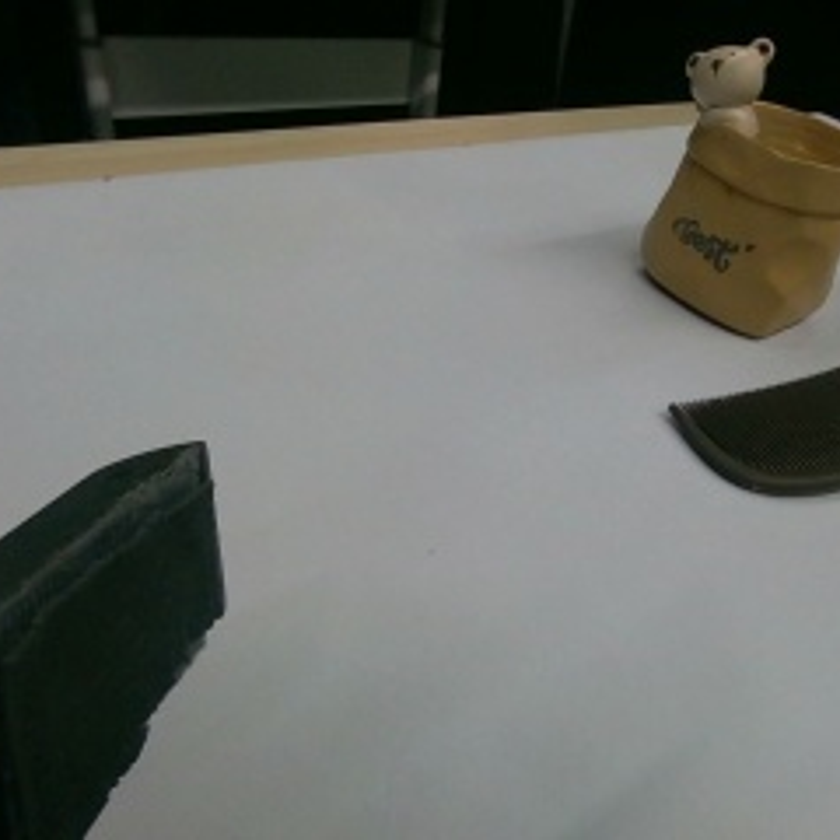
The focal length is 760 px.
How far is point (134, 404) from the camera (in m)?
0.23
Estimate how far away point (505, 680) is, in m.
0.18
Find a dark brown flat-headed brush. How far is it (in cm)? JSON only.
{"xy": [806, 435], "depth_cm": 26.9}
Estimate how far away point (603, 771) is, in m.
0.16
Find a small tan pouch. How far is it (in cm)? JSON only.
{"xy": [750, 229], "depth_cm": 30.0}
